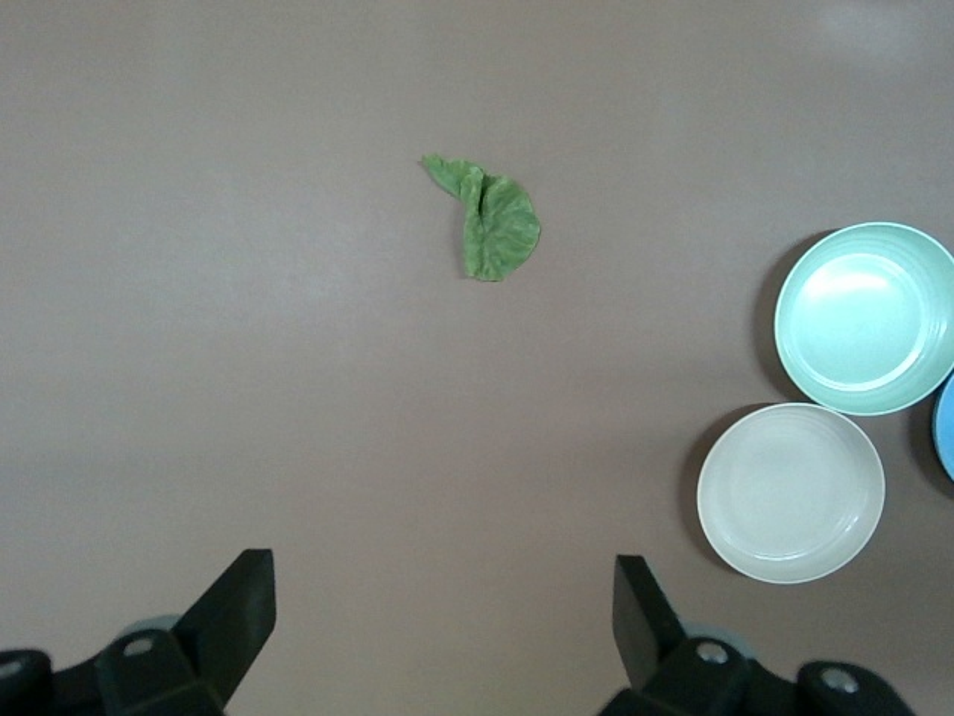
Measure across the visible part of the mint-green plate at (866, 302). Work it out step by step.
Physical size ≈ 19.5 cm
Opposite edges: (864, 224), (864, 413)
Apparent size = 413 - 224 = 189 px
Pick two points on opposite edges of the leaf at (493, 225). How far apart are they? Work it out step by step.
Physical size ≈ 11.9 cm
Opposite edges: (469, 161), (511, 270)
Apparent size = √((511 - 469)² + (270 - 161)²) = 117 px
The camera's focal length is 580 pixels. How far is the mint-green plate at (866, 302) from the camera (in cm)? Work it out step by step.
Distance from the camera = focal length × physical size / apparent size = 580 × 19.5 / 189 = 59.8 cm
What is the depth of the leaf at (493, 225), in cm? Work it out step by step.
Distance from the camera = focal length × physical size / apparent size = 580 × 11.9 / 117 = 59.0 cm
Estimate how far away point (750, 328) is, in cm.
61.4
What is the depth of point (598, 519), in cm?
63.8
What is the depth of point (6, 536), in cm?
65.1
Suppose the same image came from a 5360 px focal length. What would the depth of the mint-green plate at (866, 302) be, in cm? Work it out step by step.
Distance from the camera = focal length × physical size / apparent size = 5360 × 19.5 / 189 = 553.0 cm
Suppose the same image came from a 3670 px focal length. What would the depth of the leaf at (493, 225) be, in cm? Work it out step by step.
Distance from the camera = focal length × physical size / apparent size = 3670 × 11.9 / 117 = 373.3 cm
